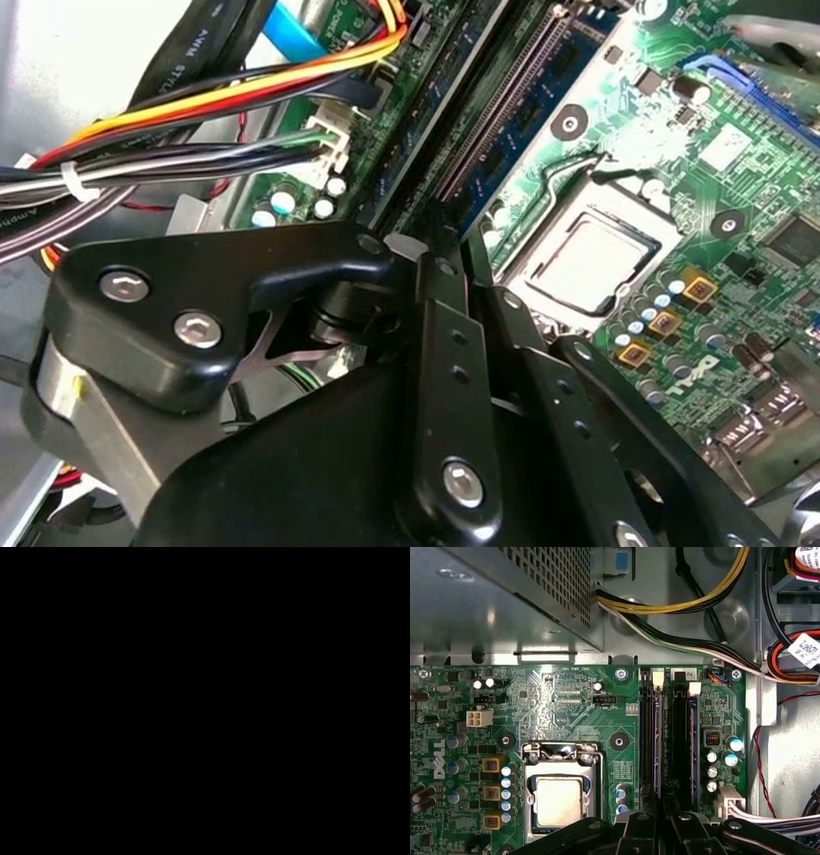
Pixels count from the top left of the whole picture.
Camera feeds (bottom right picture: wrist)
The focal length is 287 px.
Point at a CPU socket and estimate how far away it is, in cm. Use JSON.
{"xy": [559, 797], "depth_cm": 17.9}
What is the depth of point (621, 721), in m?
0.183
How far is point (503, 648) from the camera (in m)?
0.168
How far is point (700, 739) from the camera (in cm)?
17.6
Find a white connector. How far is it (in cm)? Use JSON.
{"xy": [731, 800], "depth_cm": 15.7}
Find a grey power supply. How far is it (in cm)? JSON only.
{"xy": [511, 574], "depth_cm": 6.9}
